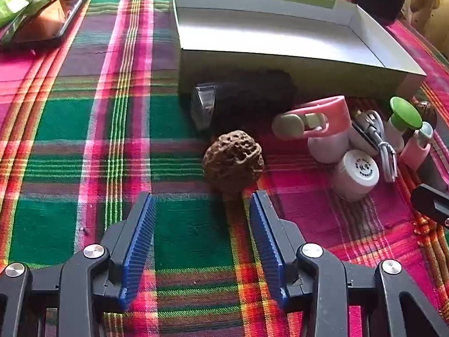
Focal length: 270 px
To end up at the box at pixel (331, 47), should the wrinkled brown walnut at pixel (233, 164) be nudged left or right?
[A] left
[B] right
B
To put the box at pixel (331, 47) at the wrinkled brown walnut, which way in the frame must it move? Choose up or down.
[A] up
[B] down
B
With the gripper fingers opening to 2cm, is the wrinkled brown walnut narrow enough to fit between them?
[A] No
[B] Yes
A
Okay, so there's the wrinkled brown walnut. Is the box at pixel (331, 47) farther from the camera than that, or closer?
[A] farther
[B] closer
A
